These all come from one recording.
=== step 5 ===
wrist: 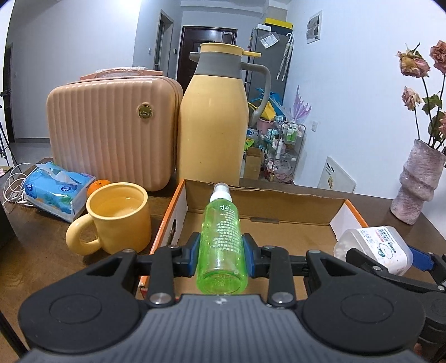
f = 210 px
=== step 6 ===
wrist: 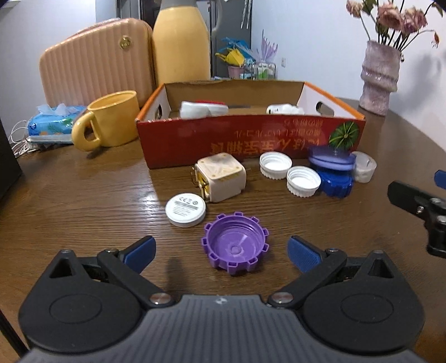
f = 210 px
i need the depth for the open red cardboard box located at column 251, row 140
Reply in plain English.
The open red cardboard box located at column 251, row 140 sits 25.8 cm from the camera.
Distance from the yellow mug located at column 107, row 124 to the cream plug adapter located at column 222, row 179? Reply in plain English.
Measured point to point, the cream plug adapter located at column 222, row 179 and the yellow mug located at column 107, row 124 are 23.4 cm apart.
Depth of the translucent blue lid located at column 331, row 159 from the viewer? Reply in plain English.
The camera sees the translucent blue lid located at column 331, row 159 at a depth of 23.3 cm.
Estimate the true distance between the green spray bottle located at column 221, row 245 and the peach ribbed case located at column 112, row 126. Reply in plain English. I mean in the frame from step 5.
Going straight from the green spray bottle located at column 221, row 245 to the peach ribbed case located at column 112, row 126 covers 33.7 cm.
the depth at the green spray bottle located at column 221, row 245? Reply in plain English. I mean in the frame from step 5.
The green spray bottle located at column 221, row 245 has a depth from the camera of 12.6 cm.
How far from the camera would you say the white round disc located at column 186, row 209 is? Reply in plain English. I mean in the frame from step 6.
As far as I can tell, the white round disc located at column 186, row 209 is 20.4 cm from the camera.
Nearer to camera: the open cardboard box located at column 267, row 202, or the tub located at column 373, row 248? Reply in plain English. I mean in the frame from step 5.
Comparing the open cardboard box located at column 267, row 202 and the tub located at column 373, row 248, the smaller distance from the camera belongs to the tub.
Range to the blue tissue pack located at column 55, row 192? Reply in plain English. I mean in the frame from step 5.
The camera sees the blue tissue pack located at column 55, row 192 at a depth of 28.4 cm.
